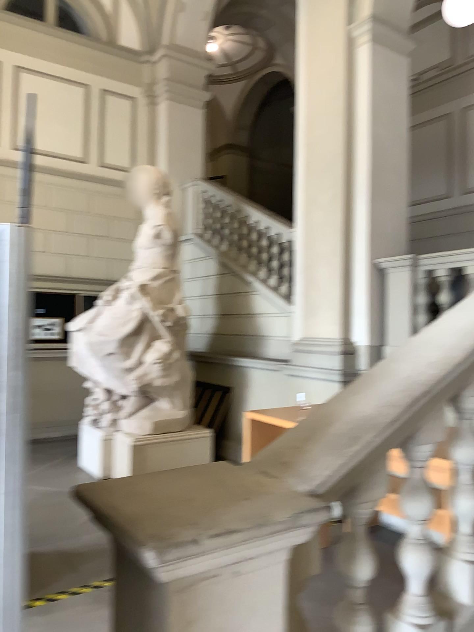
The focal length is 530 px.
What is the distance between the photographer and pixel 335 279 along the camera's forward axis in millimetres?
4969

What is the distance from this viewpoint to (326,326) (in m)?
4.95

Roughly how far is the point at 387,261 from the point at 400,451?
349 centimetres

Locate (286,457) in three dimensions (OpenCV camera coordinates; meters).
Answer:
(0.13, 0.39, 1.41)

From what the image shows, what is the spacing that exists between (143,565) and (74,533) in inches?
134

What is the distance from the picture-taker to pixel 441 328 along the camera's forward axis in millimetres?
1844

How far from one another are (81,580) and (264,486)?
2756 millimetres

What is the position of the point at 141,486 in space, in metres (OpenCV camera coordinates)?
(-0.23, 0.42, 1.25)

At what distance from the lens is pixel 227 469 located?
139 cm

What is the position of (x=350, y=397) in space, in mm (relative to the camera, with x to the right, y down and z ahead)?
(348, 268, 1599)

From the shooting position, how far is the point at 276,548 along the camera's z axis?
3.70ft

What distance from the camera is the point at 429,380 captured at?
1520 mm

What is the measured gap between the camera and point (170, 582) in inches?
40.2

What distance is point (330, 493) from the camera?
1.36m

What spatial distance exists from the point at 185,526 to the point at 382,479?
0.69 m

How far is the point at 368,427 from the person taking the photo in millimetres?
1416
